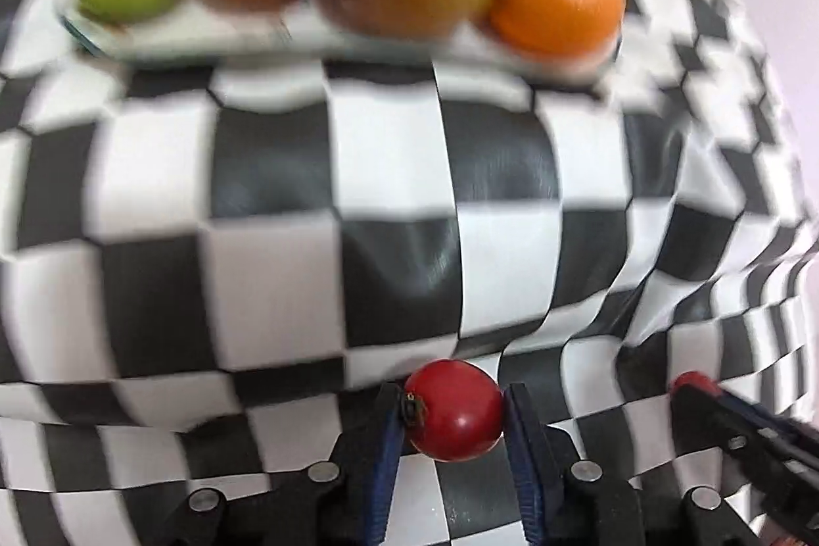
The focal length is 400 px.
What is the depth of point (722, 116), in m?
0.163
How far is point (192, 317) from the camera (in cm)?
9.8
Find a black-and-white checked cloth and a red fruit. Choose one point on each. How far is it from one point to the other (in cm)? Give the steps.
Black-and-white checked cloth: at (175, 277), depth ≈ 9.3 cm
Red fruit: at (453, 404), depth ≈ 10.9 cm
Difference across the image ≈ 8.4 cm
Depth difference = 10.9 − 9.3 = 1.6 cm
Straight-line distance = √(difference across the image² + depth difference²) = √(8.4² + 1.6²) = 8.6 cm
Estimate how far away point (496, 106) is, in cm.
12.7
